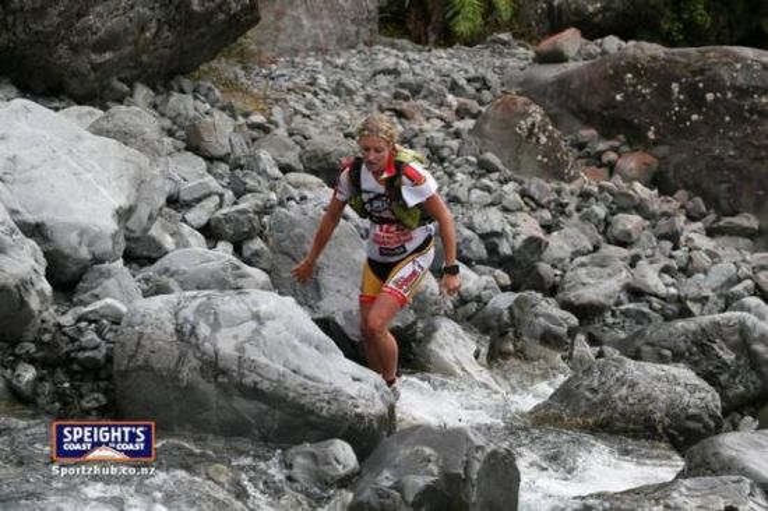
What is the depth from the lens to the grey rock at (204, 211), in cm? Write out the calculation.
Edge pixels: (187, 224), (219, 196)
Physical size across the line of sight: about 34.4 cm
Apparent size = sqrt((219 - 187)^2 + (224 - 196)^2) = 43 px
Focal length: about 2360 px
Depth = focal length * physical size / apparent size = 2360 * 34.4 / 43 = 1888.0 cm
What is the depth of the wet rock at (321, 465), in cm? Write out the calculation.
Edge pixels: (288, 470), (357, 458)
Physical size across the line of sight: about 36.5 cm
Apparent size = sqrt((357 - 288)^2 + (470 - 458)^2) = 70 px
Depth = focal length * physical size / apparent size = 2360 * 36.5 / 70 = 1230.6 cm
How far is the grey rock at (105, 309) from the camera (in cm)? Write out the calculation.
Edge pixels: (80, 307), (127, 312)
Physical size across the line of sight: about 27.1 cm
Apparent size = sqrt((127 - 80)^2 + (312 - 307)^2) = 47 px
Depth = focal length * physical size / apparent size = 2360 * 27.1 / 47 = 1360.8 cm
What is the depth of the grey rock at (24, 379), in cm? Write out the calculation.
Edge pixels: (23, 361), (23, 400)
Physical size across the line of sight: about 21.7 cm
Apparent size = 400 - 361 = 39 px
Depth = focal length * physical size / apparent size = 2360 * 21.7 / 39 = 1313.1 cm
